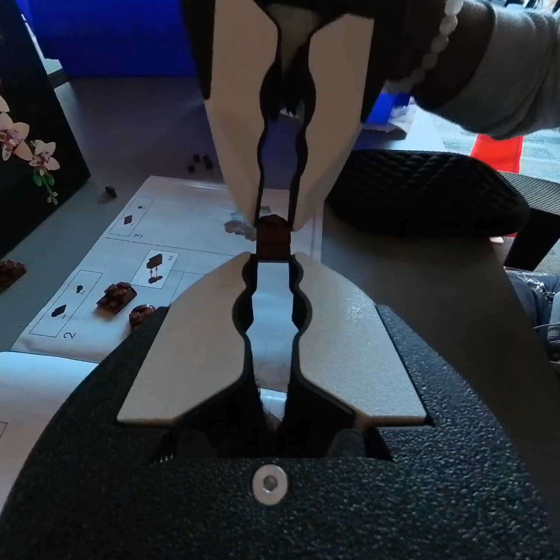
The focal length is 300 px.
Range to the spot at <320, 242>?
25.3 cm
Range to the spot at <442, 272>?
24.0 cm
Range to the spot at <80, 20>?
42.5 cm
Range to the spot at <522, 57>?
24.3 cm
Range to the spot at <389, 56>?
12.8 cm
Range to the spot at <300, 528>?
4.5 cm
